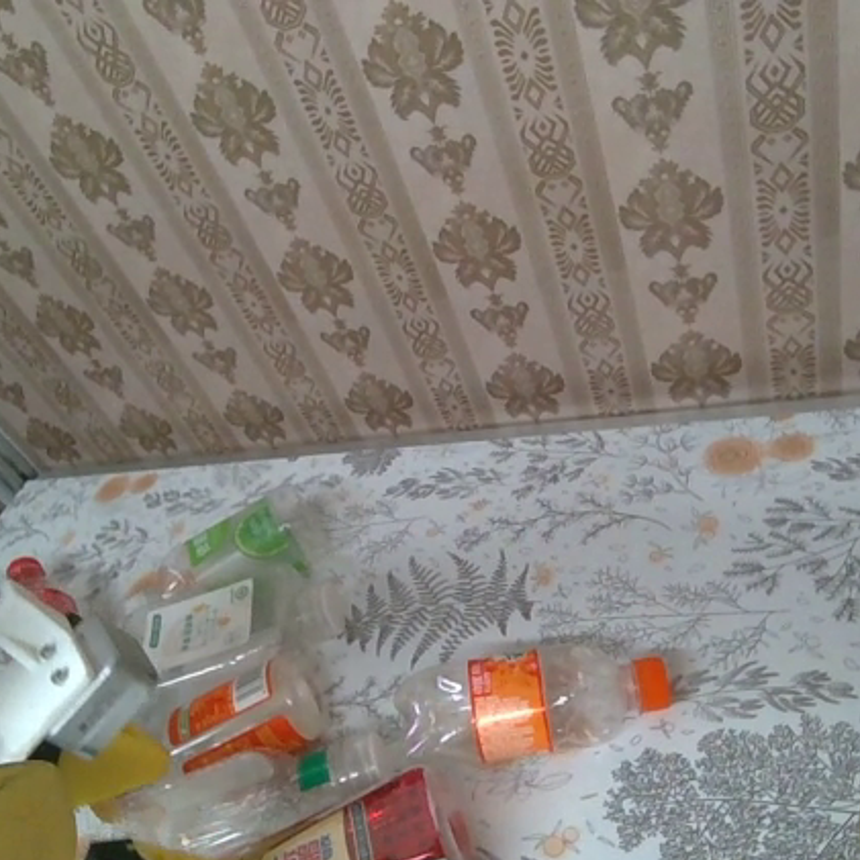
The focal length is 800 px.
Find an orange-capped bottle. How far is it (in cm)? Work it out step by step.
Position in the image: (513, 705)
Edge pixels: (406, 726), (671, 677)
Apparent size = √((671 − 406)² + (726 − 677)²) = 269 px
Physical size ≈ 15.3 cm
Distance = focal length × physical size / apparent size = 800 × 15.3 / 269 = 45.5 cm
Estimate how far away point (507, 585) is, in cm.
57.0
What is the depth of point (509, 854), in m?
0.437
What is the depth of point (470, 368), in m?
0.684
